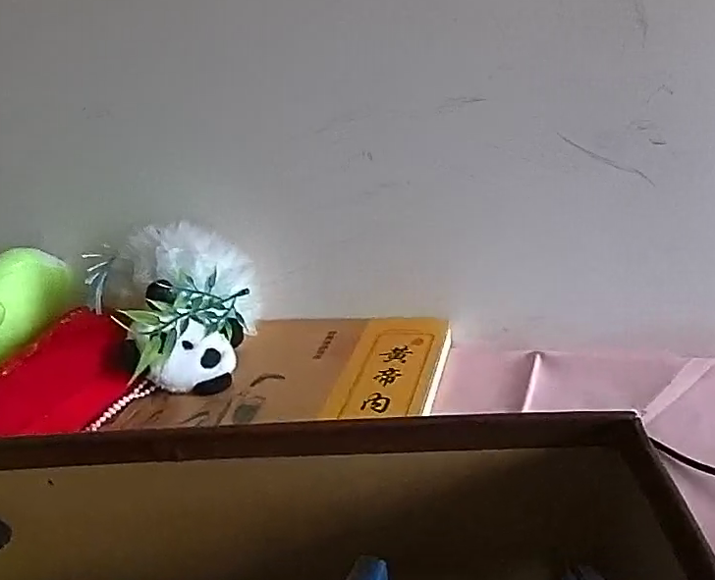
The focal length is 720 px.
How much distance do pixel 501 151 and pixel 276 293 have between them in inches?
7.05

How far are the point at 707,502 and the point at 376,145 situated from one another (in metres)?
0.280

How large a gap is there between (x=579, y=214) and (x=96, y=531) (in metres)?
0.329

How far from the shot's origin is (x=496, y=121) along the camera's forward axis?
1.388 feet

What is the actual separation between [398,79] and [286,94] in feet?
0.232

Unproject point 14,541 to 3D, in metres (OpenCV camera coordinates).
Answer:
(-0.123, 0.081, 0.225)

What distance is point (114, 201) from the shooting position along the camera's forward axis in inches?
19.92

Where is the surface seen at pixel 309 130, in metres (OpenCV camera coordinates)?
(-0.031, -0.100, 0.453)

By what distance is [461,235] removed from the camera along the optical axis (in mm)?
457

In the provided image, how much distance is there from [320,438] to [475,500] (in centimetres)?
5.1

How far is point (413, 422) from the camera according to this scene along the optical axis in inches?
8.27

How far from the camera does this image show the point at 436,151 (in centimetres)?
43.9

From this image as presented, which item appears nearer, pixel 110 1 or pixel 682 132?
pixel 682 132

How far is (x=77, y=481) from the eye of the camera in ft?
0.710

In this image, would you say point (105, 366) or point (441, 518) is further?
point (105, 366)

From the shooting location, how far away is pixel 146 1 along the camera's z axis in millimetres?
444

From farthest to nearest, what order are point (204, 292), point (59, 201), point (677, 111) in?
point (59, 201) → point (204, 292) → point (677, 111)

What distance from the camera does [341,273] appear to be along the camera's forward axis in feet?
1.596

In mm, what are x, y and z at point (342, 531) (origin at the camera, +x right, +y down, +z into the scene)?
(-6, 75, 221)

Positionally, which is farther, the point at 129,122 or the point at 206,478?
the point at 129,122

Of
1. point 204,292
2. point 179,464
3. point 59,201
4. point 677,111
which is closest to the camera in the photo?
point 179,464

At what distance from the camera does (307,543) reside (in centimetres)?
22.3

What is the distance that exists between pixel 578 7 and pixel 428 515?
0.305 metres
